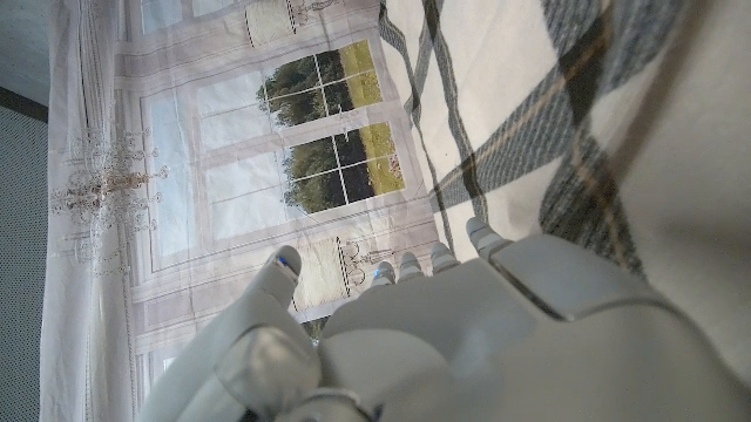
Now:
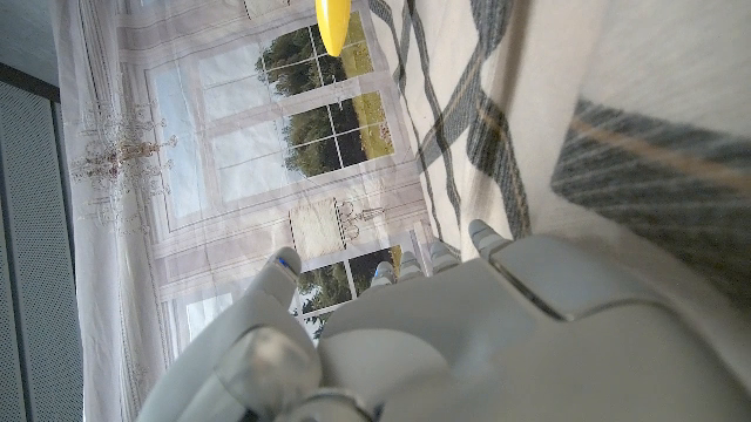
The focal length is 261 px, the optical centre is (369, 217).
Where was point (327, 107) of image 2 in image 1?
[332, 138]
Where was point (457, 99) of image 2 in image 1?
[502, 138]
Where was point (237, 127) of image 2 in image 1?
[234, 158]
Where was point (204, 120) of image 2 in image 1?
[199, 150]
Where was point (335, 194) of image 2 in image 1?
[338, 232]
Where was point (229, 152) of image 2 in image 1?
[224, 186]
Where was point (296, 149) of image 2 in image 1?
[297, 183]
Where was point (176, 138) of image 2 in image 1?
[167, 169]
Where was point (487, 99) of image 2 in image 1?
[599, 152]
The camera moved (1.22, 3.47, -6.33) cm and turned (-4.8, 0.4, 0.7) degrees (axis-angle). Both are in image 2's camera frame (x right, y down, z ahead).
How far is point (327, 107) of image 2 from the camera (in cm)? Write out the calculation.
Same point in image 1: (332, 138)
Lens distortion: small, but non-square pixels can throw off triangulation
Depth by eye ≈ 61.7 cm
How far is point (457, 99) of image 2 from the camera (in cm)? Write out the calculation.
Same point in image 1: (502, 138)
Lens distortion: small, but non-square pixels can throw off triangulation
Depth by eye ≈ 25.6 cm
